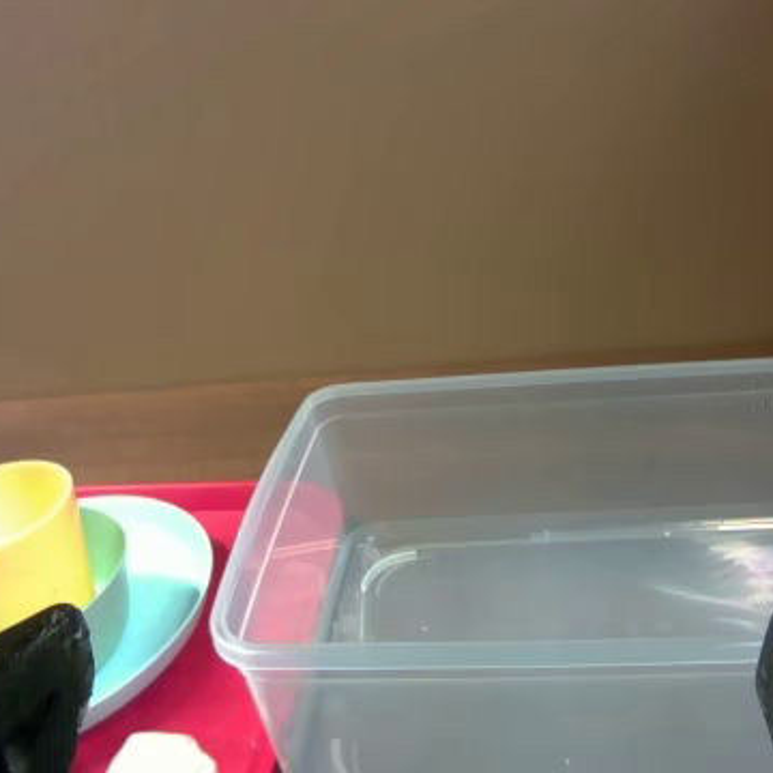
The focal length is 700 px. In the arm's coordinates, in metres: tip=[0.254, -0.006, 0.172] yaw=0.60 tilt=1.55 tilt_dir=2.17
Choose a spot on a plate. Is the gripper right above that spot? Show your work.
Plate: at (166, 537)
Spot straight below the gripper: below the image
Gap right in the image ≈ -0.163 m
Gap up in the image ≈ 0.250 m
Image right, in the arm's axes = (cos(yaw), sin(yaw)) = (cos(0.60), sin(0.60)) = (0.825, 0.565)
Image up, in the arm's axes = (-sin(yaw), cos(yaw)) = (-0.565, 0.825)
Move = gap right × image right + gap up × image up = -0.163 × (0.825, 0.565) + 0.250 × (-0.565, 0.825) = (-0.276, 0.114) m
Target = tip + move = (0.254, -0.006) + (-0.276, 0.114) = (-0.022, 0.108) m
Length of the move = √((-0.276)² + 0.114²) = 0.299 m
Lined up (within 0.02 m)? 0.299 ≥ 0.02, so no
